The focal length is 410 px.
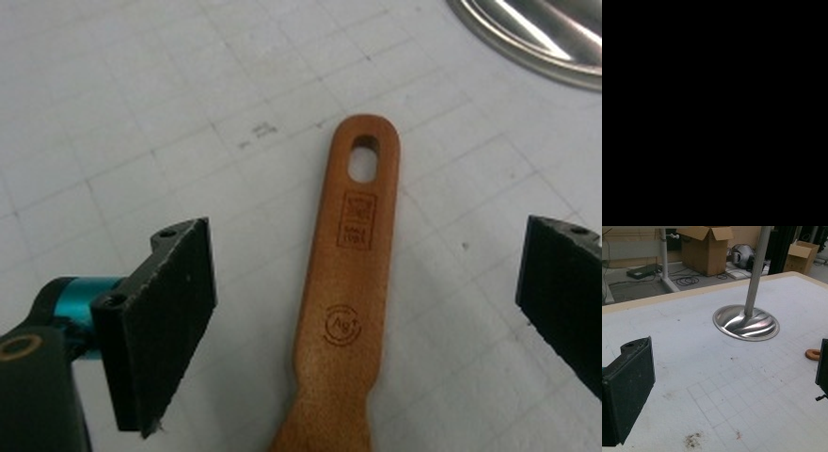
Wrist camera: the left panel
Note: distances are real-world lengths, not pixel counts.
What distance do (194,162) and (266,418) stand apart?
89 millimetres

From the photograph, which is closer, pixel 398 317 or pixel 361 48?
pixel 398 317

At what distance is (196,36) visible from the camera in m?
0.175

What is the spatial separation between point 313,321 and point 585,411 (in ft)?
0.273

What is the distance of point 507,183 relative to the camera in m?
0.144

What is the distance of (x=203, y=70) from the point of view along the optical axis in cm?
16.7

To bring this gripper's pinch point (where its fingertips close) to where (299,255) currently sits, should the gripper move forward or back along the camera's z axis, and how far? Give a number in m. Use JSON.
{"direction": "forward", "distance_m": 0.023}

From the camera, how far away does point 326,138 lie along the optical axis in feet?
0.502

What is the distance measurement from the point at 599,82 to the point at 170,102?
17.3 centimetres

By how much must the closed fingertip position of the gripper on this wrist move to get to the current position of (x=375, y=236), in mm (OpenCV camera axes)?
(9, -3, 17)

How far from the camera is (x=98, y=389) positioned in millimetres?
116

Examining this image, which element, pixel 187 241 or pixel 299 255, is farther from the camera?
pixel 299 255

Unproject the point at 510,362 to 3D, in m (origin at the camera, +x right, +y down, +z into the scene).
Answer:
(0.063, 0.041, 0.119)

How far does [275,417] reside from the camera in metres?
0.115

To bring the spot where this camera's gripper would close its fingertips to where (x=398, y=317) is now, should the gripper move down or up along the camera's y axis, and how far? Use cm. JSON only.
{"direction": "down", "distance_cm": 2.2}

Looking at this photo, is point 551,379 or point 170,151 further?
point 170,151

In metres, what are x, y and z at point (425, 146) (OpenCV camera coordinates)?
(0.047, -0.030, 0.151)

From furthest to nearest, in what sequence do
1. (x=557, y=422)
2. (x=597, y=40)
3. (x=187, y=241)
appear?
(x=597, y=40), (x=557, y=422), (x=187, y=241)

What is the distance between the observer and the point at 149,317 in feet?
0.228

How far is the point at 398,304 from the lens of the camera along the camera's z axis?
0.127 metres

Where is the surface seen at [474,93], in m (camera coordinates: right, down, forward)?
(0.071, -0.054, 0.162)

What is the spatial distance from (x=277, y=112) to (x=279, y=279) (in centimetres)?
6.7

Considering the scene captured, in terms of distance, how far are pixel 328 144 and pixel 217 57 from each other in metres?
0.062

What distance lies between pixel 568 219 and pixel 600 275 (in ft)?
0.268

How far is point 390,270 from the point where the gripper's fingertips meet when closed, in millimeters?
25

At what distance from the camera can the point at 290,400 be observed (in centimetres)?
11.6

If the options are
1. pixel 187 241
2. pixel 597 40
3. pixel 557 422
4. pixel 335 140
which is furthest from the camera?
pixel 597 40
